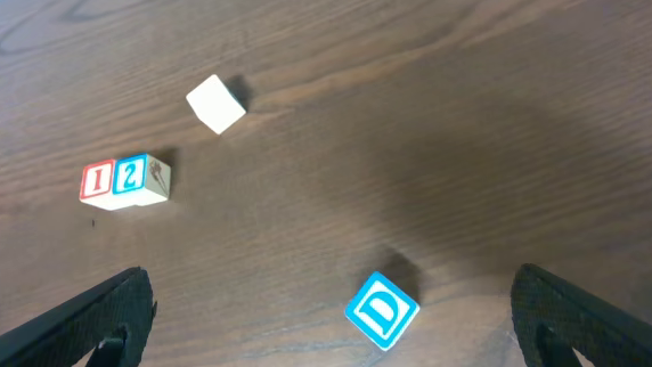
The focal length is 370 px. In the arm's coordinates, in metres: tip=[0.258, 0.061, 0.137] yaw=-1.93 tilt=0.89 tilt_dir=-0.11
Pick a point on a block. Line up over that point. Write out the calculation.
Block: at (381, 310)
Where the gripper would land: (389, 312)
Error right in the picture ≈ -0.004 m
Error up in the picture ≈ 0.000 m
Picture right, in the arm's axes = (cos(yaw), sin(yaw)) = (cos(-1.93), sin(-1.93)) = (-0.352, -0.936)
Picture up, in the arm's axes = (-sin(yaw), cos(yaw)) = (0.936, -0.352)
Move = error right · picture right + error up · picture up = -0.004 · (-0.352, -0.936) + 0.000 · (0.936, -0.352) = (0.001, 0.004) m
New position = tip + move = (0.258, 0.061) + (0.001, 0.004) = (0.259, 0.065) m
Length of the move = √(0.001² + 0.004²) = 0.004 m
Lined up already (within 0.02 m)? 0.004 < 0.02, so yes
